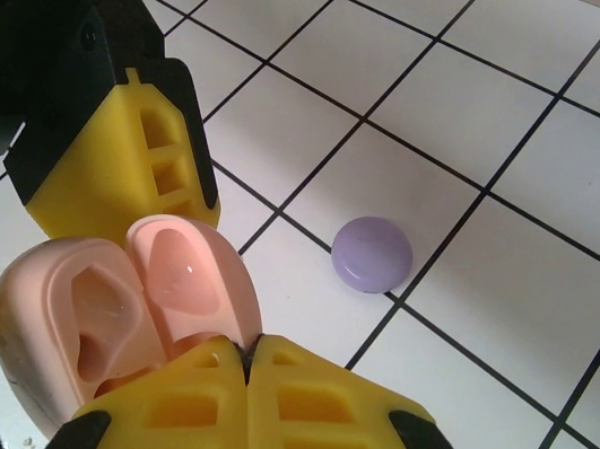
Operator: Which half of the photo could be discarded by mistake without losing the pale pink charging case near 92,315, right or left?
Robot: right
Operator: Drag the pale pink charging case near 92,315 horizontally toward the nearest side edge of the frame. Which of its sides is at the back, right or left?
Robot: right
